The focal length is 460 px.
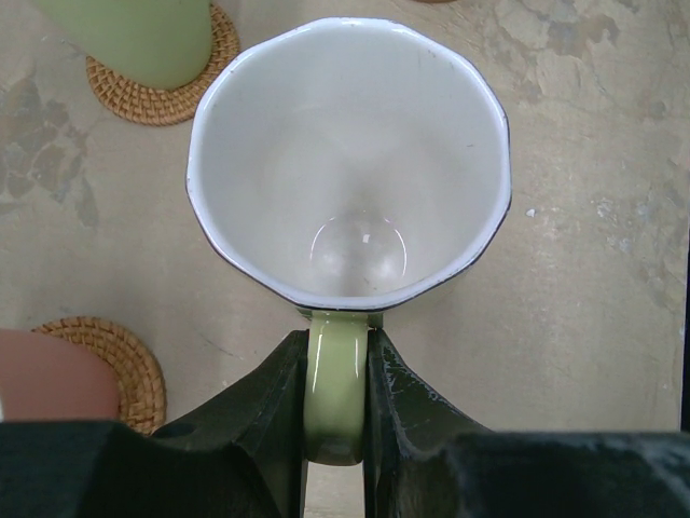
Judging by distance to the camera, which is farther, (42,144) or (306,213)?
(42,144)

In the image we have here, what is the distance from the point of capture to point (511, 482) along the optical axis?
0.030 m

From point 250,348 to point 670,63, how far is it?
0.323 m

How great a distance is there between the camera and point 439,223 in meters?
0.147

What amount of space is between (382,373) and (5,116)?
33.3cm

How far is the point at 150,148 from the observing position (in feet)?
0.988

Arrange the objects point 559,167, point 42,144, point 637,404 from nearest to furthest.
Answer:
point 637,404, point 559,167, point 42,144

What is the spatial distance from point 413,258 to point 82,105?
0.867ft

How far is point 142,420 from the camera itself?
0.874 ft

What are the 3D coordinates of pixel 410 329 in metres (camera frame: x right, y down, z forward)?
(0.038, 0.041, 0.270)

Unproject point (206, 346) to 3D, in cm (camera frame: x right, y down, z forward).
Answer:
(-8.1, 5.2, 27.7)

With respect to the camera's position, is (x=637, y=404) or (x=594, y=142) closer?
(x=637, y=404)

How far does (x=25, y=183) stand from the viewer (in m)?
0.302

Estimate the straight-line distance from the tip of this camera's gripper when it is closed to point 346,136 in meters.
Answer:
0.067

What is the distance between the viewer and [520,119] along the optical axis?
290mm

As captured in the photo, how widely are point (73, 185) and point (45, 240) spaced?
1.51 inches

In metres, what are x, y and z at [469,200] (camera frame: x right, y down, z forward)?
(0.035, -0.017, 0.130)

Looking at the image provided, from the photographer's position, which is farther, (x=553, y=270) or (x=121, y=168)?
(x=121, y=168)

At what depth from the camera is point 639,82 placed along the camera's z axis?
0.290 meters

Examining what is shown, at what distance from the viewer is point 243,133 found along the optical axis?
0.442 feet

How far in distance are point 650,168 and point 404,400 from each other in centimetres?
27.6

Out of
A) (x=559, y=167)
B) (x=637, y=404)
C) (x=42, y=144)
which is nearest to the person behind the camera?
(x=637, y=404)

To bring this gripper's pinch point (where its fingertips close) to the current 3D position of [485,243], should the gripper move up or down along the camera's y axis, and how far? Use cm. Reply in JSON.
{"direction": "up", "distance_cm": 3.0}

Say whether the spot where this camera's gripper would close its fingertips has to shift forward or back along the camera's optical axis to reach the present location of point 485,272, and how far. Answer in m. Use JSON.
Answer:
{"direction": "forward", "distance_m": 0.126}

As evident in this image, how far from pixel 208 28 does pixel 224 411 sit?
26.9cm

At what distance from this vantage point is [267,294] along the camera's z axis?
0.918 feet

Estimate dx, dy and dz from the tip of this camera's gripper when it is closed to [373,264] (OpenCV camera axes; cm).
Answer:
(1.2, -2.4, 2.1)
